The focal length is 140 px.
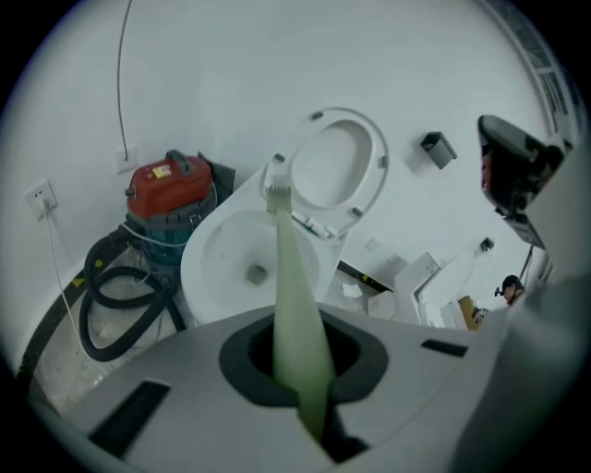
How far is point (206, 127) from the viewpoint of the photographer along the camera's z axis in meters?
0.541

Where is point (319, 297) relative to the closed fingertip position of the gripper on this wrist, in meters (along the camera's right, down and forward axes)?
(0.052, 0.106, 0.227)

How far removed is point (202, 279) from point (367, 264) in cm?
113.4

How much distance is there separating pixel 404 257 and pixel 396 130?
2.925 ft

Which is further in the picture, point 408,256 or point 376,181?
point 408,256

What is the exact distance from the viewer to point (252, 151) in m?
0.735

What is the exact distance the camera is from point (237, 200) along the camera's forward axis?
42.5cm

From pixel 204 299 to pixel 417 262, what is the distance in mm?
1105

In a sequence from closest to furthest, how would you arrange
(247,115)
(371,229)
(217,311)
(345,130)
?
(217,311) → (345,130) → (247,115) → (371,229)

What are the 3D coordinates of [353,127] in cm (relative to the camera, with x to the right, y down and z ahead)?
(18.7, -36.1, 37.2)

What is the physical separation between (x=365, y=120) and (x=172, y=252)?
2.627ft

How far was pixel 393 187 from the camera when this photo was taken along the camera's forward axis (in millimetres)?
699

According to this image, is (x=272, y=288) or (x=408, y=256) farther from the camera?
(x=408, y=256)

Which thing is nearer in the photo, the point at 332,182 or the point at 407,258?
the point at 332,182

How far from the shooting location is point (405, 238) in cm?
85.2

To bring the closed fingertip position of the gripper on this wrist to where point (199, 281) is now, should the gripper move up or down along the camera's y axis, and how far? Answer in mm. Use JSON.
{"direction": "down", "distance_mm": 32}

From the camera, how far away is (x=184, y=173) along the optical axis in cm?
33.2

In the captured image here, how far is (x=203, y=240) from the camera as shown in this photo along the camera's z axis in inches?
11.10

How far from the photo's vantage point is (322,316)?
8.3cm

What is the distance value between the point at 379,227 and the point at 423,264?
0.376 m

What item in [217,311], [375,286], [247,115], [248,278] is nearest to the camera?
[217,311]

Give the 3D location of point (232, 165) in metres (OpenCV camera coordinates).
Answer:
(-0.418, -0.458, 0.805)

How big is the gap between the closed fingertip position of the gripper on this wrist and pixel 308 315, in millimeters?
29

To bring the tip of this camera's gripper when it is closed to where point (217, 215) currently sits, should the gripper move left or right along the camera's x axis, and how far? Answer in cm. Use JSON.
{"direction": "left", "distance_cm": 22.3}

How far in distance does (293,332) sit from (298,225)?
0.449 m

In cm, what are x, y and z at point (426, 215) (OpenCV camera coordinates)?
(86.2, -13.5, 72.4)

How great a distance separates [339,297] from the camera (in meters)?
0.932
